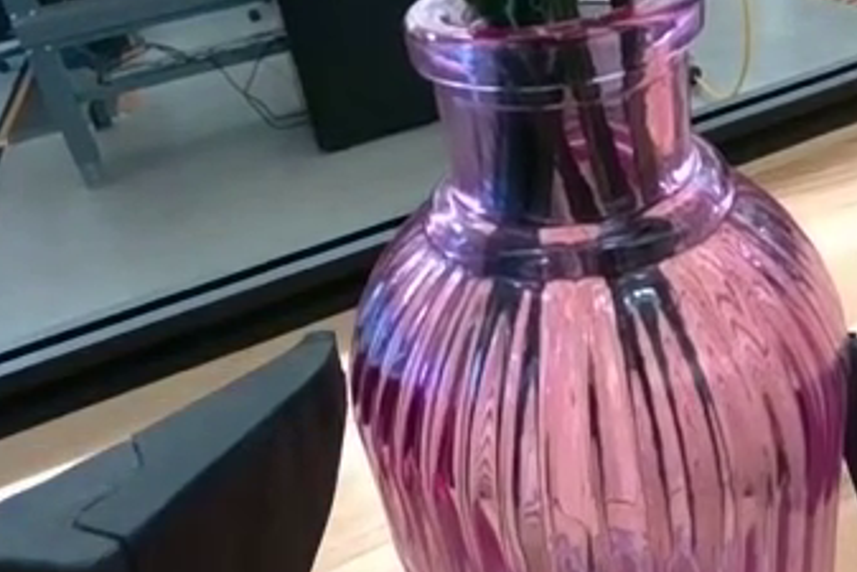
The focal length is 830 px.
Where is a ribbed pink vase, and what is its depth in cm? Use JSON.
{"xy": [586, 395], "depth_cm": 8.6}
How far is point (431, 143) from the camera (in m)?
2.50
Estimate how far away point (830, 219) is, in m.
0.28
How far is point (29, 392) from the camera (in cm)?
24.1
